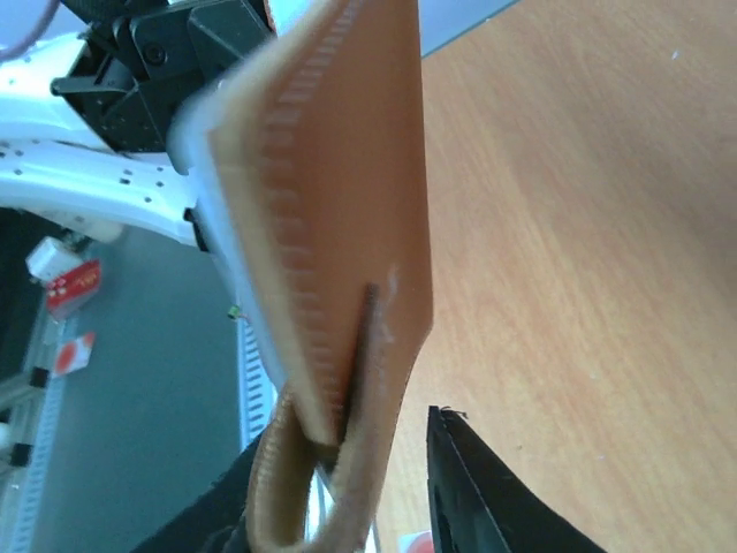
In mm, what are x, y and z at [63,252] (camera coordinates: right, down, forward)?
(-510, -34, 760)

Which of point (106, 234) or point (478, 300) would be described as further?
point (106, 234)

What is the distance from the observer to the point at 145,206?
39.6 cm

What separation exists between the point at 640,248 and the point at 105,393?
64.8cm

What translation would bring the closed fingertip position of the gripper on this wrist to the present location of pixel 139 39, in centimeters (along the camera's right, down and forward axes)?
(-8.0, -11.6, 6.3)

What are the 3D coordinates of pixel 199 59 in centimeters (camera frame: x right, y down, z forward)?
(-6.0, -7.8, 16.4)

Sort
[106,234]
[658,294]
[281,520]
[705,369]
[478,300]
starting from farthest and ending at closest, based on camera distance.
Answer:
[106,234]
[478,300]
[658,294]
[705,369]
[281,520]

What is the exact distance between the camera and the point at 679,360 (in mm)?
313

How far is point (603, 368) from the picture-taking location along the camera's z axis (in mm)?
334

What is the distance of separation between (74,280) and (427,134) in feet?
1.950

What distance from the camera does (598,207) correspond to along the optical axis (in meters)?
0.391

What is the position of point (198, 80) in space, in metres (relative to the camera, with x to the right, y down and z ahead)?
(-0.065, -0.076, 0.176)

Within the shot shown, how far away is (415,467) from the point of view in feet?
1.214

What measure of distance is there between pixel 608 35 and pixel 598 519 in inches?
17.92

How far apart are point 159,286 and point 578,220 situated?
55.3cm

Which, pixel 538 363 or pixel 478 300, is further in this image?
pixel 478 300

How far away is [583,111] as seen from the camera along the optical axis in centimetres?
44.1

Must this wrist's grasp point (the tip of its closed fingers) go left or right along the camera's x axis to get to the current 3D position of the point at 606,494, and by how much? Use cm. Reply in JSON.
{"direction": "right", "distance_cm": 16.1}

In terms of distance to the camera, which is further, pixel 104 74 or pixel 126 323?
pixel 126 323

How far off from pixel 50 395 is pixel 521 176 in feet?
2.350

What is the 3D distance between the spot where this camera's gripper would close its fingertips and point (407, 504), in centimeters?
30.6

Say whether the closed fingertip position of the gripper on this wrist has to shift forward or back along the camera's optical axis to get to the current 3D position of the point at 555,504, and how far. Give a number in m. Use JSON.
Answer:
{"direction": "forward", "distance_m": 0.217}

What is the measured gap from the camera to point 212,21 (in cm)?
15.1

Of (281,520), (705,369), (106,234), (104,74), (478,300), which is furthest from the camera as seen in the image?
(106,234)

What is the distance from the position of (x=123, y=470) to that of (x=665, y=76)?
70.5 centimetres

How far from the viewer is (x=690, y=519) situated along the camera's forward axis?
0.903ft

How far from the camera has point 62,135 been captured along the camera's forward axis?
0.311 m
